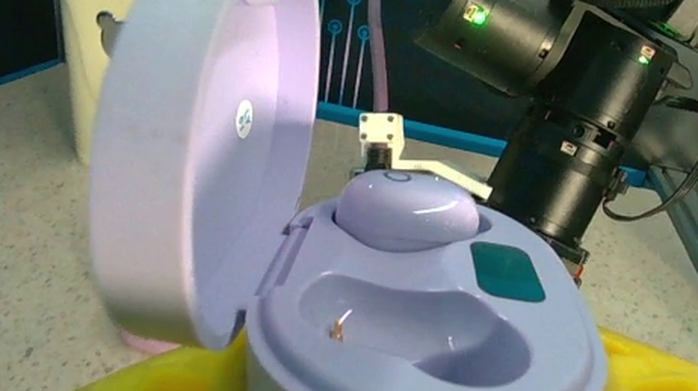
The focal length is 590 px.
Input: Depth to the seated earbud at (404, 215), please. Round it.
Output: About 8 centimetres.
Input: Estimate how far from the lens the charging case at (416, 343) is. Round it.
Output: About 7 centimetres.
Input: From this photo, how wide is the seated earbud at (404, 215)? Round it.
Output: About 1 centimetre.
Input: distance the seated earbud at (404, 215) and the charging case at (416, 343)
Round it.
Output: About 2 centimetres.
